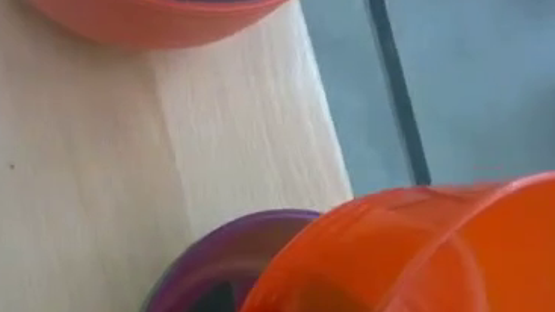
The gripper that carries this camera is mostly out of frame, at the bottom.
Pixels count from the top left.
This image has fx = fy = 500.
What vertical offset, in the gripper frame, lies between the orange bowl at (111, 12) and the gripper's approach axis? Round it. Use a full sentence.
The TCP, moving up or down in the tool frame to center on the orange bowl at (111, 12), needs to go 6 centimeters up.

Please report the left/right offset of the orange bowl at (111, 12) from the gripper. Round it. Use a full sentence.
The horizontal offset in the image from the tool tip to the orange bowl at (111, 12) is 5 centimeters to the left.

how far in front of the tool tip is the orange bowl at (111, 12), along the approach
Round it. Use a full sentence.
Moving straight along its axis, the tool tip reaches the level of the orange bowl at (111, 12) after 7 centimeters.

